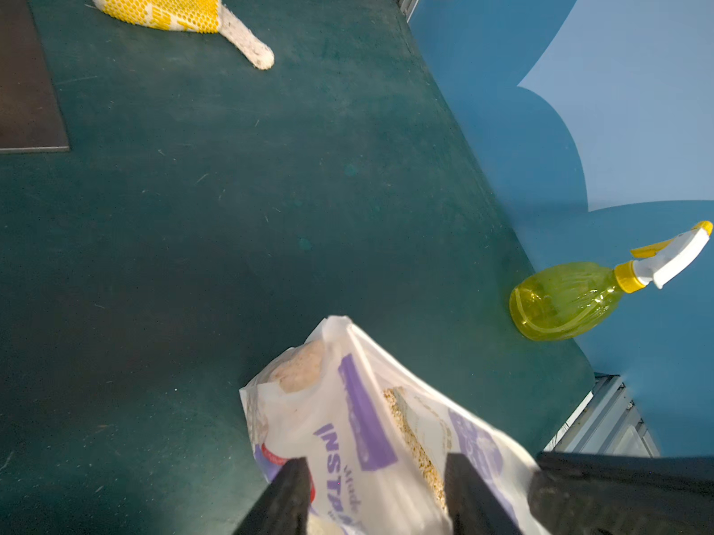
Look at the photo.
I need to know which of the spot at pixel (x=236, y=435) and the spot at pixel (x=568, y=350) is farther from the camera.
spot at pixel (x=568, y=350)
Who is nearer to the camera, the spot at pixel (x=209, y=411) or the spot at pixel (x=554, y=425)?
spot at pixel (x=209, y=411)
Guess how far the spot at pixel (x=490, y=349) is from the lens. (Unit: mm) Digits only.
367
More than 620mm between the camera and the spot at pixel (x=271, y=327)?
No
